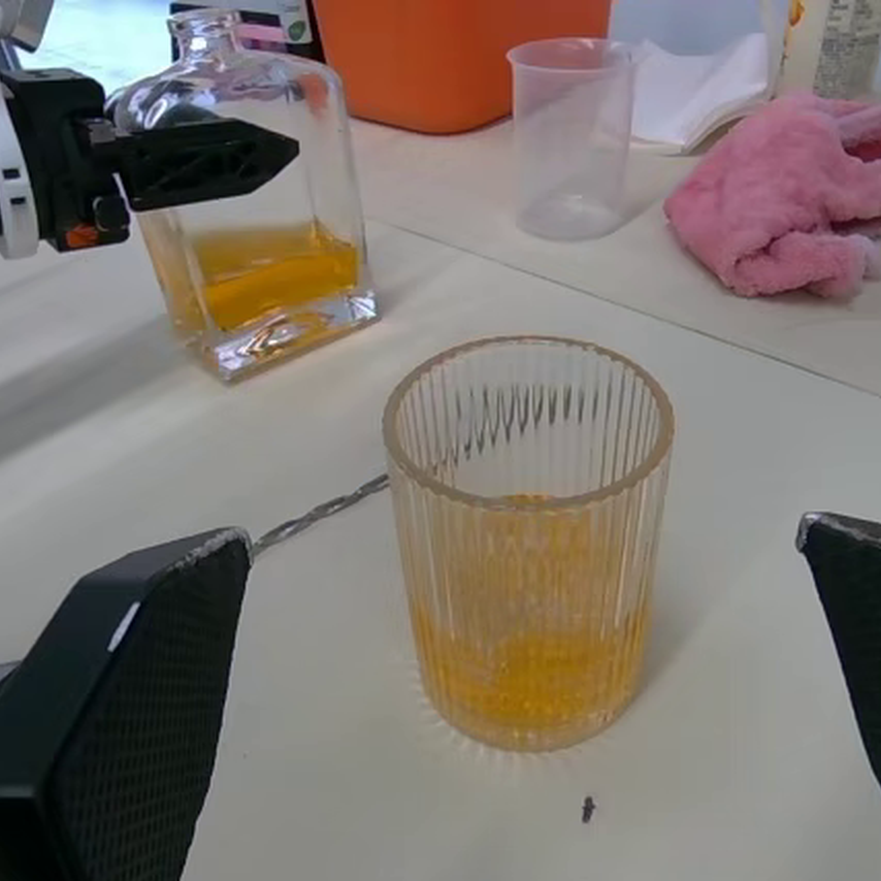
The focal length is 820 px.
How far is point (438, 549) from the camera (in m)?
0.192
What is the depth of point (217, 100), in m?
0.320
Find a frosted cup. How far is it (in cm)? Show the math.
Position in the image: (570, 81)
Edge pixels: (516, 139), (628, 139)
Size in the image = 628 - 516 = 112 px
True size ≈ 6.1 cm
Distance = focal length · true size / size in the image = 820 · 6.1 / 112 = 44.7 cm
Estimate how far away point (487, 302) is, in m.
0.422
